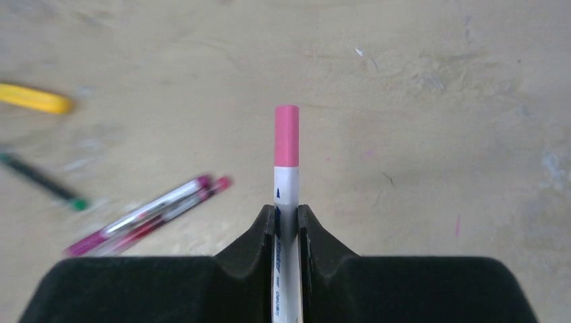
Operator: Looking at this photo, what's the depth of the spot at (x=422, y=144)? Tell me briefly.
Robot: It's roughly 237 mm from the lens.
Operator: What is the distance between the camera and the spot at (x=342, y=157)? Tell me briefly.
Robot: The camera is 243 mm from the spot at (x=342, y=157).
Operator: Where along the depth axis is the spot at (x=402, y=238), counting from the camera? Tell me briefly.
Robot: The camera is 232 mm from the spot at (x=402, y=238).
Operator: What is the depth value of the spot at (x=235, y=157)? Tell me briefly.
Robot: Maybe 254 mm.
Operator: How far does the camera sit from the spot at (x=31, y=73)? Tell me briefly.
Robot: Around 287 mm.
